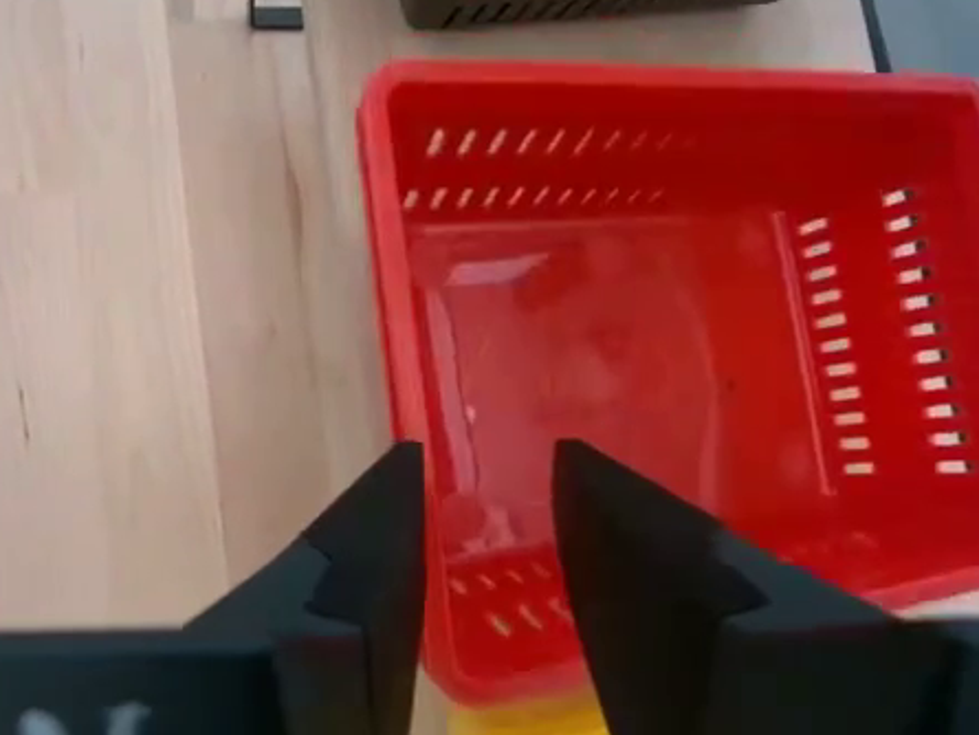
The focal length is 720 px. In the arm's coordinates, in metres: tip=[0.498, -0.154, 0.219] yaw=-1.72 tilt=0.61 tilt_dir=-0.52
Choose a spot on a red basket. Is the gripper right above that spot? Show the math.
Red basket: at (713, 344)
Where the gripper would land: (326, 505)
Error right in the image ≈ 0.125 m
Error up in the image ≈ 0.056 m
Image right, in the arm's axes = (cos(yaw), sin(yaw)) = (cos(-1.72), sin(-1.72)) = (-0.149, -0.989)
Image up, in the arm's axes = (-sin(yaw), cos(yaw)) = (0.989, -0.149)
Move = error right × image right + error up × image up = 0.125 × (-0.149, -0.989) + 0.056 × (0.989, -0.149) = (0.037, -0.132) m
Target = tip + move = (0.498, -0.154) + (0.037, -0.132) = (0.535, -0.286) m
Length of the move = √(0.037² + (-0.132)²) = 0.137 m
Lined up (within 0.02 m)? 0.137 ≥ 0.02, so no
